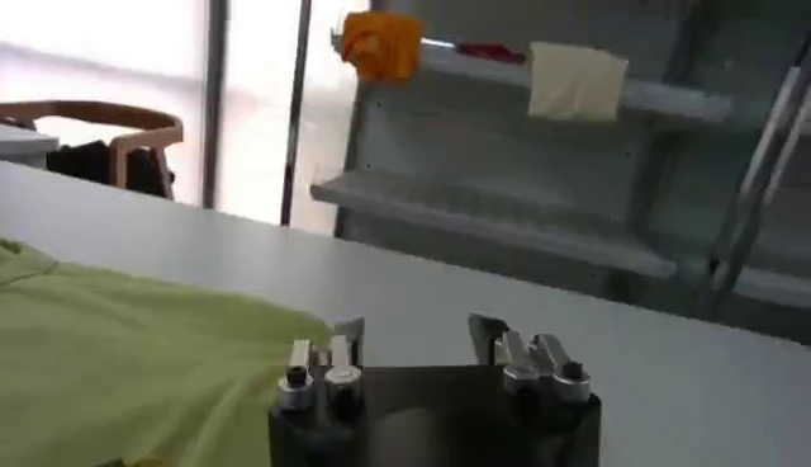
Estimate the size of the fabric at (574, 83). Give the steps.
True size: about 18.8 cm
Endpoints: (532, 79), (621, 89)
Apparent size = sqrt((621 - 532)^2 + (89 - 79)^2) = 90 px
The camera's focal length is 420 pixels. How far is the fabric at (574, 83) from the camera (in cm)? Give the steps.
Depth = focal length * true size / apparent size = 420 * 18.8 / 90 = 87.7 cm
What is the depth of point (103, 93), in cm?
182.2
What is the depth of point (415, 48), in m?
0.950
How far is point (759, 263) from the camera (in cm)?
119.6
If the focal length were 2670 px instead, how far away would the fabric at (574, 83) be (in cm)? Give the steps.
Depth = focal length * true size / apparent size = 2670 * 18.8 / 90 = 557.7 cm
